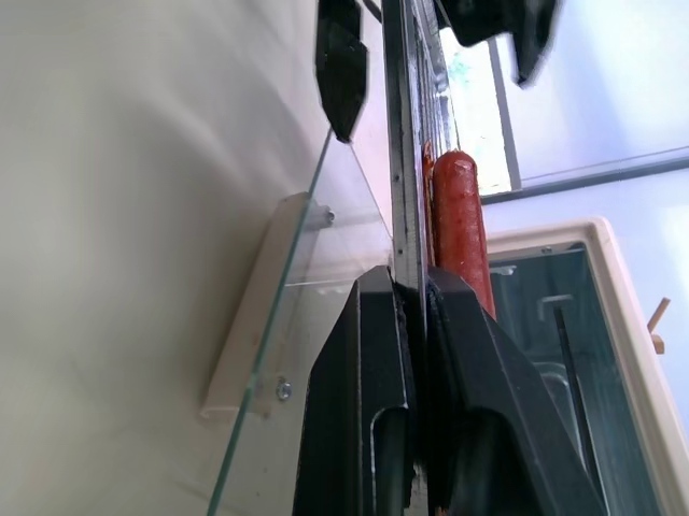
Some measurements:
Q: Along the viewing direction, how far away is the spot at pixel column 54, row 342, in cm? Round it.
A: 13 cm
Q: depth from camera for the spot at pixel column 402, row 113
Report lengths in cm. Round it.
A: 9 cm
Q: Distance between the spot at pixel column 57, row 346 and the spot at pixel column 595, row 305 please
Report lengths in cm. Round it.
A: 29 cm
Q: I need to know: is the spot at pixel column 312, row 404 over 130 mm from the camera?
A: no
